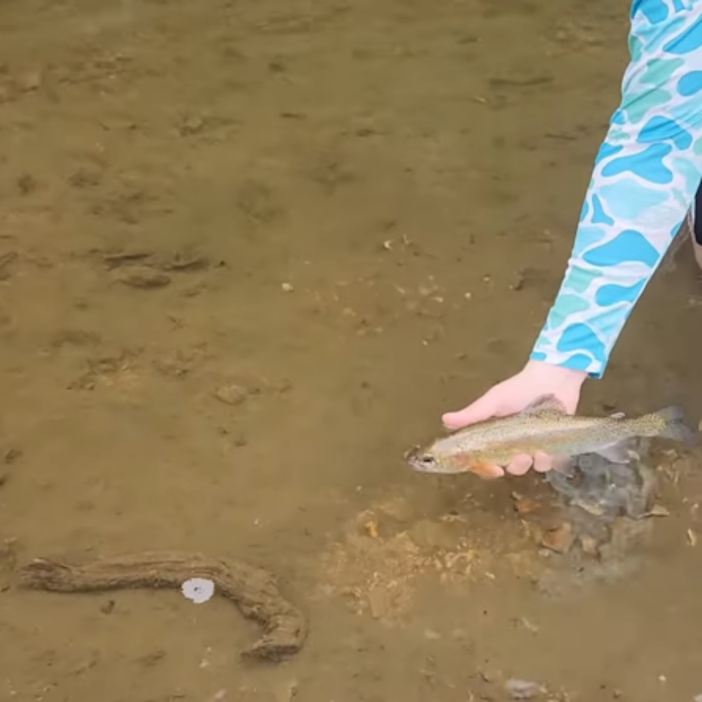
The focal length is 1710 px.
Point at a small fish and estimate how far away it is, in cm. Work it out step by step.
Location: (544, 437)
Edges: (405, 456), (685, 424)
Apparent size = √((685 - 405)² + (456 - 424)²) = 282 px
True size ≈ 24.2 cm
Depth = focal length × true size / apparent size = 1710 × 24.2 / 282 = 146.7 cm
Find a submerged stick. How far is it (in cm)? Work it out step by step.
Location: (176, 574)
Edges: (32, 561), (305, 617)
Apparent size = √((305 - 32)² + (617 - 561)²) = 279 px
True size ≈ 25.2 cm
Depth = focal length × true size / apparent size = 1710 × 25.2 / 279 = 154.5 cm
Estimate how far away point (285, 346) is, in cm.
177.9
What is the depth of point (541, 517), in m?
1.607
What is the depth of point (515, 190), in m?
1.972
